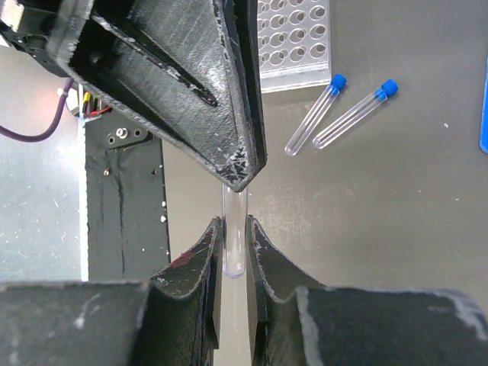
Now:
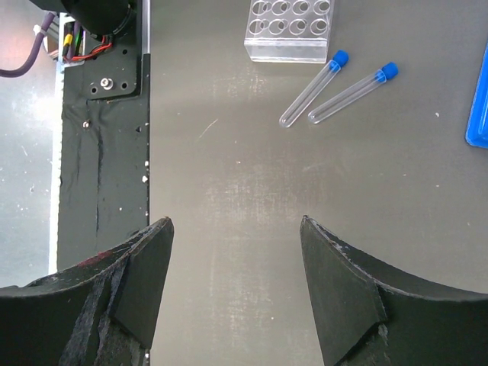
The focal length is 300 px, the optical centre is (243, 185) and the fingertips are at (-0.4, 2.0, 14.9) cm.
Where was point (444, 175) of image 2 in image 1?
[462, 188]
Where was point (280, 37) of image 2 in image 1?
[282, 67]
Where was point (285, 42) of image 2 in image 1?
[288, 71]
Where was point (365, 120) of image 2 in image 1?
[371, 140]
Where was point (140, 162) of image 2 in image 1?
[158, 203]
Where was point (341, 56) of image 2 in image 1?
[339, 80]
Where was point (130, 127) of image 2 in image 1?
[145, 171]
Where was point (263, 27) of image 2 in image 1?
[264, 60]
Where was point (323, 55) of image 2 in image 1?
[328, 76]
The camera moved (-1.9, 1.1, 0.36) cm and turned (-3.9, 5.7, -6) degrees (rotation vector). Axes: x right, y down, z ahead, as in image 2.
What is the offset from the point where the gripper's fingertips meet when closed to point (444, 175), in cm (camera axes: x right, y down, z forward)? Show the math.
Match in image 1: (462, 188)
Lens distortion: small
With the camera's turn undone = (462, 188) rotated by (3.9, -5.7, 6) degrees = (419, 188)
Shift in x = 419 - 444 = -25 px
Pixels from centre = 419 - 243 = 176 px
Depth = (focal length · move right - pixels from centre · move ahead) / shift = (300 · (-1.9) - 176 · 0.36) / (-25) = (-570 - 63.36) / (-25) = -633.36 / (-25) = 25.3 cm
Right of the camera ≈ 17.1 cm
Down from the camera ≈ -0.8 cm
From the fingertips = (right, down, depth) - fingertips = (17.1, -0.8, 25.3) - (-0.4, 2.0, 14.9) = (17.5, -2.8, 10.4) cm
Between the fingers? no
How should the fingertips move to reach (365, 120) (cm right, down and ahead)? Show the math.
Match in image 1: (371, 140)
Lens distortion: small
With the camera's turn undone = (371, 140) rotated by (3.9, -5.7, 6) degrees = (343, 133)
Shift in x = 343 - 365 = -22 px
Pixels from centre = 343 - 243 = 100 px
Depth = (focal length · move right - pixels from centre · move ahead) / shift = (300 · (-1.9) - 100 · 0.36) / (-22) = (-570 - 36) / (-22) = -606 / (-22) = 27.5 cm
Right of the camera = (x - centre x) · depth / focal length = (365 - 243) · 27.5 / 300 = 11.2 cm
Down from the camera = (y - centre y) · depth / focal length = (120 - 185) · 27.5 / 300 = -6.0 cm
From the fingertips = (right, down, depth) - fingertips = (11.2, -6.0, 27.5) - (-0.4, 2.0, 14.9) = (11.6, -8.0, 12.6) cm
Between the fingers? no
